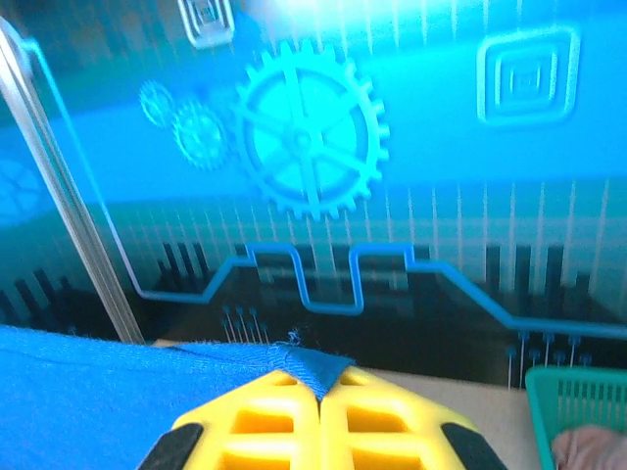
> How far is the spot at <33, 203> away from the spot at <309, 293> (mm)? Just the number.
634
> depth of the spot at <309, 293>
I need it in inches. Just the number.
30.6
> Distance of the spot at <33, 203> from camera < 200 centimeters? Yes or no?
yes
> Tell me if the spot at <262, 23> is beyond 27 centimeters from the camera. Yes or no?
yes
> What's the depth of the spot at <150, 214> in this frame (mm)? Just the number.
843
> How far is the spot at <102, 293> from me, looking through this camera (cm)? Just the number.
97.5
